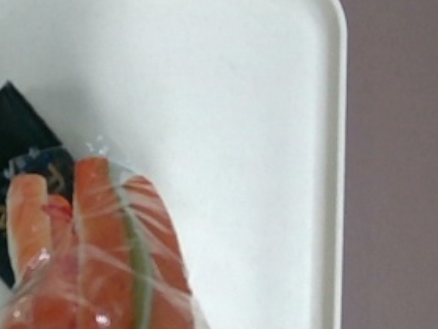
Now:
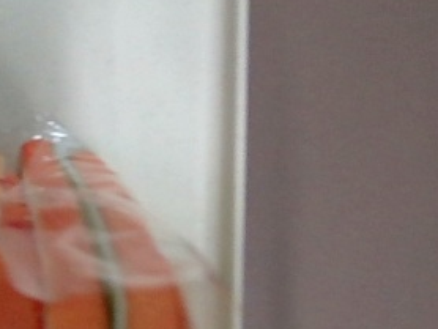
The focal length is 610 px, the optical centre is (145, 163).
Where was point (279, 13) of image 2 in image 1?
[371, 129]
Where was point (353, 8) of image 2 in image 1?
[431, 123]
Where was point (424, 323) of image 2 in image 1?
out of view
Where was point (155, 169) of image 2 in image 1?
[272, 251]
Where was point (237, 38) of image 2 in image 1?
[337, 151]
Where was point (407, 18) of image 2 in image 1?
out of view
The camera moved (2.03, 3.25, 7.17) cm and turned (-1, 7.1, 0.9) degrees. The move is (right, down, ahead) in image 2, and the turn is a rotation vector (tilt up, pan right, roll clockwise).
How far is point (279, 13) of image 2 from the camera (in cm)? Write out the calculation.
Same point in image 1: (371, 129)
Lens distortion: small
With the camera's turn undone = (371, 129) rotated by (1, -7.1, -0.9) degrees = (288, 117)
Shift in y = 117 - 13 = 104 px
Pixels from centre = 117 - 163 = -46 px
Depth = (focal length × move down - pixels from centre × move ahead) / shift = (610 × 3.25 - (-46) × 7.17) / 104 = (1982.5 - (-329.82)) / 104 = 2312.32 / 104 = 22.2 cm
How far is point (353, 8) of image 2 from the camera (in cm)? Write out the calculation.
Same point in image 1: (431, 123)
Lens distortion: small
With the camera's turn undone = (431, 123) rotated by (1, -7.1, -0.9) degrees = (343, 111)
Shift in y = 111 - 8 = 103 px
Pixels from centre = 111 - 163 = -52 px
Depth = (focal length × move down - pixels from centre × move ahead) / shift = (610 × 3.25 - (-52) × 7.17) / 103 = (1982.5 - (-372.84)) / 103 = 2355.34 / 103 = 22.9 cm
